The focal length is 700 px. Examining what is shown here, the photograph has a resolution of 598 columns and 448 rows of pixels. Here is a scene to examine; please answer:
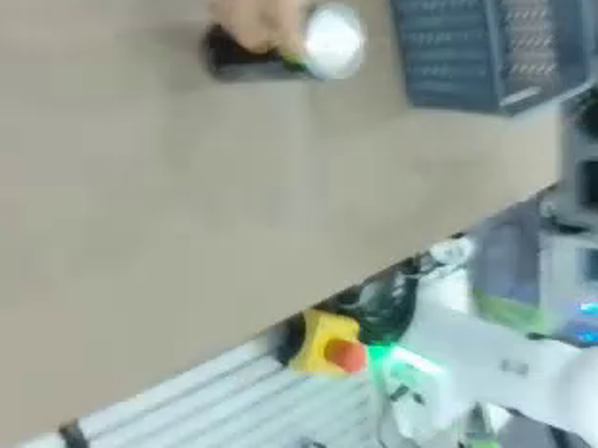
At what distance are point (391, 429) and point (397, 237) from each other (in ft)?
1.28

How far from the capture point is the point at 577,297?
297.9 cm

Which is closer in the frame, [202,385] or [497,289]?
[202,385]

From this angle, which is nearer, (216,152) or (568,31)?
(216,152)

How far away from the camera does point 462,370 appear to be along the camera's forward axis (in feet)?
3.05

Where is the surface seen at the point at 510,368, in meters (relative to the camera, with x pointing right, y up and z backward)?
(0.277, -0.183, -0.867)

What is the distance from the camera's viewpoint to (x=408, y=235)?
79.6cm

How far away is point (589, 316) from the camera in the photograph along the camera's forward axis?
9.496 feet

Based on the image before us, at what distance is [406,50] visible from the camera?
74.1cm

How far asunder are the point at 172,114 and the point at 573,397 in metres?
0.56

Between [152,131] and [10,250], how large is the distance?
0.497 ft

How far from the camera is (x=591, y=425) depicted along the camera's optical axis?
730 mm

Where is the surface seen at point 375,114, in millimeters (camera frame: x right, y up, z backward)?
(82, 116, -731)

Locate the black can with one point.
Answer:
[331,43]

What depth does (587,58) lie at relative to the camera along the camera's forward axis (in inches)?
30.80

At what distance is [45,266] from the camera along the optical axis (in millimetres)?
513

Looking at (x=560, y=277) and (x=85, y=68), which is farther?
(x=560, y=277)

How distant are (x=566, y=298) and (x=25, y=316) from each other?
2.89 m
